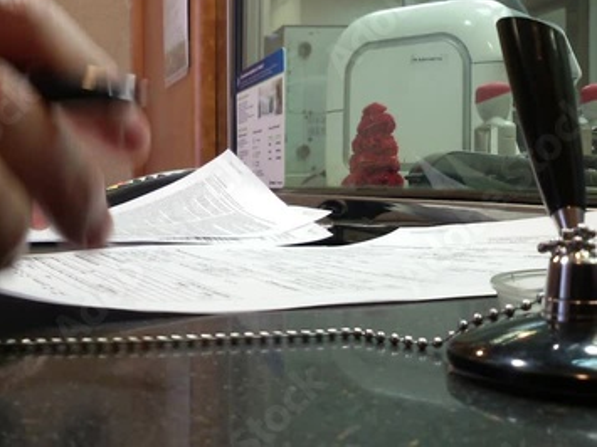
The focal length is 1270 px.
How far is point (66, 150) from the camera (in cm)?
38.6
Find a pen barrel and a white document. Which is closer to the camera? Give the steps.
Pen barrel: at (547, 113), depth ≈ 36.2 cm
White document: at (271, 273), depth ≈ 54.8 cm
Comparison: 36.2 < 54.8
Closer: pen barrel
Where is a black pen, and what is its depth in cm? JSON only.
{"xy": [88, 86], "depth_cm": 38.8}
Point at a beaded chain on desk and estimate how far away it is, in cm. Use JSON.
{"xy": [163, 341], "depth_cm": 40.3}
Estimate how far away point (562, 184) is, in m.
0.37
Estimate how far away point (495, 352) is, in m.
0.35
